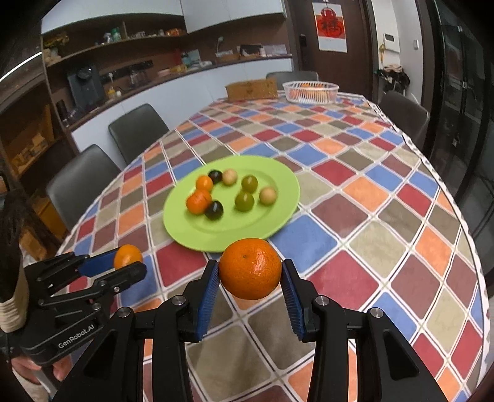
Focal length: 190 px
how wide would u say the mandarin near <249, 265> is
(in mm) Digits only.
39
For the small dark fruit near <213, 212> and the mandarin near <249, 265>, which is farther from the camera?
small dark fruit
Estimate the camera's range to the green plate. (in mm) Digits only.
255
